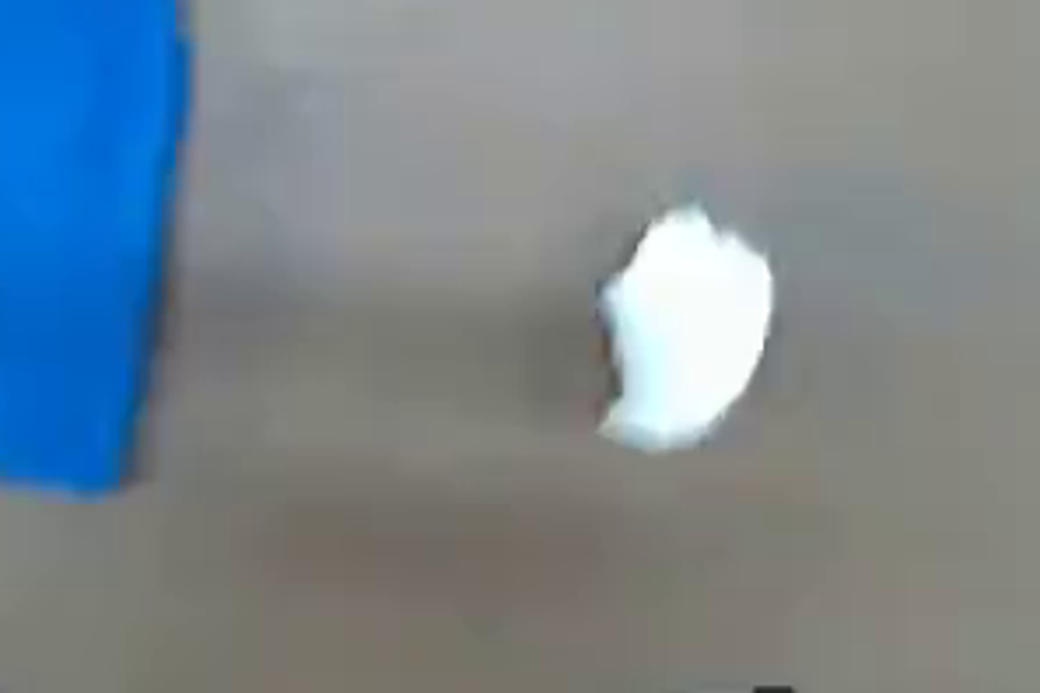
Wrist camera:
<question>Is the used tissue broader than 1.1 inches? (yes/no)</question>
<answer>yes</answer>
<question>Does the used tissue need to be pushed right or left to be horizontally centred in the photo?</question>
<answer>left</answer>
